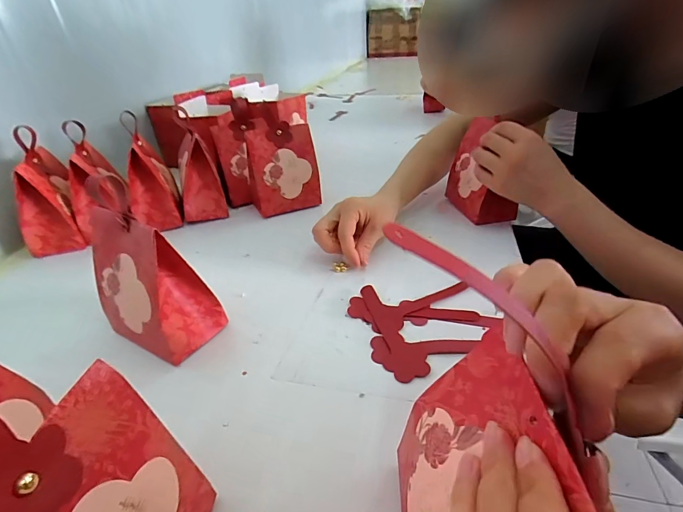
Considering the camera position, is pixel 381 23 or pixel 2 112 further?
pixel 381 23

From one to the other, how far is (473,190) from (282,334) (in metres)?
0.34

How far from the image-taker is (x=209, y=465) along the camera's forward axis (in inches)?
10.06

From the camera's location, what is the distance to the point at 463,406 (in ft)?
0.59

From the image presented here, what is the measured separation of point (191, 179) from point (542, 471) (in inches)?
21.82

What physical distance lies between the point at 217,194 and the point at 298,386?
37.0 cm

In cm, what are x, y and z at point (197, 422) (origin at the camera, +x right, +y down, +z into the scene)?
(-11.0, 12.8, 28.2)

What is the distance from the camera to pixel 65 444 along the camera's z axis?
0.15 metres

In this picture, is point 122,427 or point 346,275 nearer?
point 122,427

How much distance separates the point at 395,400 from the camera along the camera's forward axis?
0.29 m

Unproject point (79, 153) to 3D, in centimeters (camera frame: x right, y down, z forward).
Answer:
(-36.1, -14.2, 50.7)

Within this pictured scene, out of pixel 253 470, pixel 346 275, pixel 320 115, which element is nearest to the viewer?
pixel 253 470

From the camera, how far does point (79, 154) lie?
0.51m

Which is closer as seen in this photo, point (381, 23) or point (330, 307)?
point (330, 307)

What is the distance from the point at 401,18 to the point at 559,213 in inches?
97.19

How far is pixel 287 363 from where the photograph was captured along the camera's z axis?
1.083 feet

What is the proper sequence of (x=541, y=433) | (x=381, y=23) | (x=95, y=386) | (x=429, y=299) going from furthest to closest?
1. (x=381, y=23)
2. (x=429, y=299)
3. (x=95, y=386)
4. (x=541, y=433)

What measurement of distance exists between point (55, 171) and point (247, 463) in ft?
1.68

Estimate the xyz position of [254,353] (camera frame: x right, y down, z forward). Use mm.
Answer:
(-81, 91, 343)

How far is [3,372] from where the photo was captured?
0.722 ft

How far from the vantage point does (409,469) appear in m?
0.20

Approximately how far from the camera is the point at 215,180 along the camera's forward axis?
22.31 inches

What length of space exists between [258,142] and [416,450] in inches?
18.12
